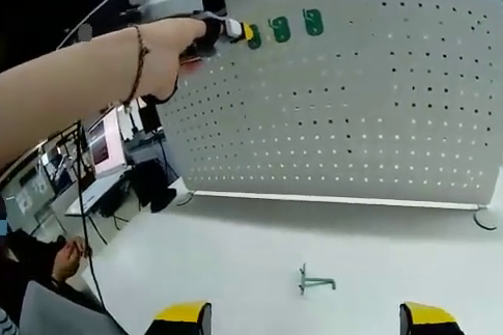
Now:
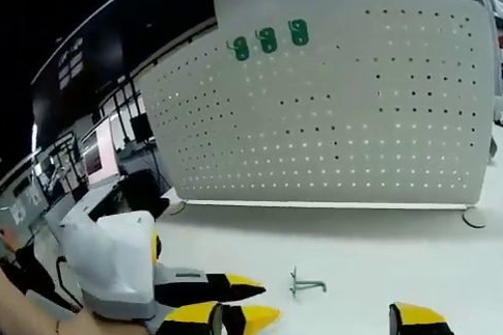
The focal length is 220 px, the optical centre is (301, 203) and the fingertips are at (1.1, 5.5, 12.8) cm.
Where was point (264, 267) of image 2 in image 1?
[273, 262]
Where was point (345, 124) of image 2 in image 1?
[360, 118]
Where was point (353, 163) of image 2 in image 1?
[366, 158]
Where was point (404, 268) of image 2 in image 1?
[415, 267]
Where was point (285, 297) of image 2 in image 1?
[293, 293]
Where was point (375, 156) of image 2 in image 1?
[389, 151]
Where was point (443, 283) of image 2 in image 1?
[453, 284]
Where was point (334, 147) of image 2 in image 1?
[347, 141]
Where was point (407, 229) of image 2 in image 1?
[418, 228]
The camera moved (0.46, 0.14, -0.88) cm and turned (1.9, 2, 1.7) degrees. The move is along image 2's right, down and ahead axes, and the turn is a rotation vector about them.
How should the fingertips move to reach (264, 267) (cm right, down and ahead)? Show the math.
Same point in image 1: (273, 262)
Lens distortion: small
Corrected for the turn = (273, 262) rotated by (-1.9, -2, -1.7) degrees = (267, 271)
Disparity in y = 271 - 267 = 4 px, too small to triangulate
Depth ≈ 31.7 cm
Right of the camera ≈ -5.5 cm
Down from the camera ≈ 9.6 cm
Offset = (right, down, depth) - fingertips = (-5.5, 9.6, 31.7) - (1.1, 5.5, 12.8) = (-6.6, 4.1, 18.9) cm
Between the fingers? no
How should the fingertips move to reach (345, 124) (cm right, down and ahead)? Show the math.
Same point in image 1: (360, 118)
Lens distortion: small
Corrected for the turn = (360, 118) rotated by (-1.9, -2, -1.7) degrees = (349, 125)
Disparity in x = 349 - 345 = 4 px, too small to triangulate
Depth ≈ 32.2 cm
Right of the camera ≈ 6.9 cm
Down from the camera ≈ -12.2 cm
Offset = (right, down, depth) - fingertips = (6.9, -12.2, 32.2) - (1.1, 5.5, 12.8) = (5.8, -17.7, 19.4) cm
Between the fingers? no
